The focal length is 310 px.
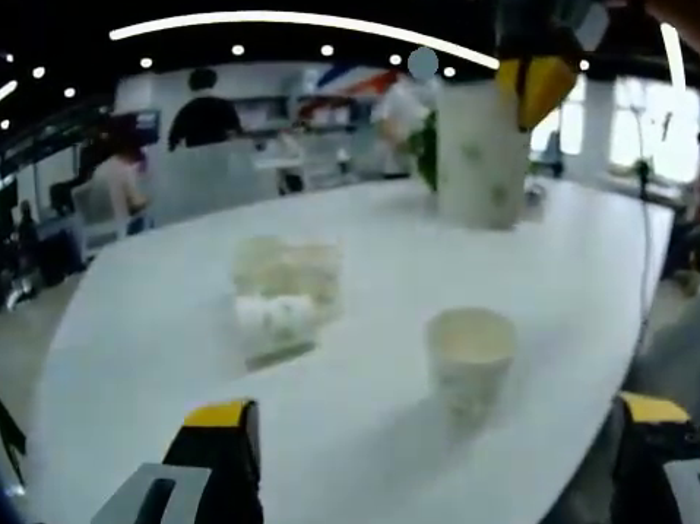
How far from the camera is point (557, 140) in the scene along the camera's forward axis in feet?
5.68

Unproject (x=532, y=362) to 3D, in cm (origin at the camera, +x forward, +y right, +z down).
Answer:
(27.7, 18.9, 10.9)

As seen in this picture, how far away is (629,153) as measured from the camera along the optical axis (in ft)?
10.88

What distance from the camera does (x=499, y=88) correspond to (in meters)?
0.15

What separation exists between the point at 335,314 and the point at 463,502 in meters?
0.28

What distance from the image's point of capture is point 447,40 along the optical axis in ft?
14.12

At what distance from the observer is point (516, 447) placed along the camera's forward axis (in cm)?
19.0

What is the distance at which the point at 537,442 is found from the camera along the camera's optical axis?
0.19 metres

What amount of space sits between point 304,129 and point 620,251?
17.601ft

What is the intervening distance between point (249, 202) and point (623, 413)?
1249 millimetres

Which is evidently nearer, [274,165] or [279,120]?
[274,165]

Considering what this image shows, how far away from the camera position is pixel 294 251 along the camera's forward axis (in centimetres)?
39.6

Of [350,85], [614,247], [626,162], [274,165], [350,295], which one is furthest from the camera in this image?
[350,85]

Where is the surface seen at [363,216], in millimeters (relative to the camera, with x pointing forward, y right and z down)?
(866, 35, -126)

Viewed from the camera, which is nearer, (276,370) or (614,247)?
(276,370)

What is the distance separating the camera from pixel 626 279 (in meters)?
0.41

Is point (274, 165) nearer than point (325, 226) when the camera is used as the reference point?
No

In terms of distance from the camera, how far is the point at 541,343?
11.89 inches

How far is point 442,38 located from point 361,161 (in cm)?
333.8

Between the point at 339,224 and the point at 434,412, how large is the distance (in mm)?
612

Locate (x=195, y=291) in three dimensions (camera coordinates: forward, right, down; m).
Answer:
(0.502, -0.278, 0.048)

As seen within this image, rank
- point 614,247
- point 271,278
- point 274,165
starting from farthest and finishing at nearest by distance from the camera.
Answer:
point 274,165
point 614,247
point 271,278

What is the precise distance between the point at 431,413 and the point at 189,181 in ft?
3.77
